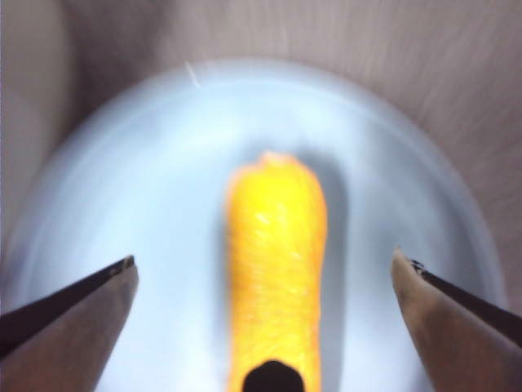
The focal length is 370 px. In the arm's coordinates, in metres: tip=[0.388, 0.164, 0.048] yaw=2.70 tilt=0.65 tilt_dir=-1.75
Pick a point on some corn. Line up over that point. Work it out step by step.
Corn: pixel (275, 286)
Where the gripper would land: (267, 265)
Error right in the picture ≈ 0.003 m
Error up in the picture ≈ -0.007 m
Picture right, in the arm's axes = (cos(yaw), sin(yaw)) = (cos(2.70), sin(2.70)) = (-0.904, 0.427)
Picture up, in the arm's axes = (-sin(yaw), cos(yaw)) = (-0.427, -0.904)
Move = error right × picture right + error up × picture up = 0.003 × (-0.904, 0.427) + (-0.007) × (-0.427, -0.904) = (0.000, 0.008) m
Target = tip + move = (0.388, 0.164) + (0.000, 0.008) = (0.388, 0.172) m
Length of the move = √(0.000² + 0.008²) = 0.008 m
Lined up already (within 0.02 m)? 0.008 < 0.02, so yes
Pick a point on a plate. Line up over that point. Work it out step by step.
Plate: pixel (146, 187)
Where the gripper would land: (267, 265)
Error right in the picture ≈ -0.065 m
Error up in the picture ≈ 0.039 m
Picture right, in the arm's axes = (cos(yaw), sin(yaw)) = (cos(2.70), sin(2.70)) = (-0.904, 0.427)
Picture up, in the arm's axes = (-sin(yaw), cos(yaw)) = (-0.427, -0.904)
Move = error right × picture right + error up × picture up = -0.065 × (-0.904, 0.427) + 0.039 × (-0.427, -0.904) = (0.042, -0.063) m
Target = tip + move = (0.388, 0.164) + (0.042, -0.063) = (0.430, 0.101) m
Length of the move = √(0.042² + (-0.063)²) = 0.076 m
Lined up already (within 0.02 m)? 0.076 ≥ 0.02, so no
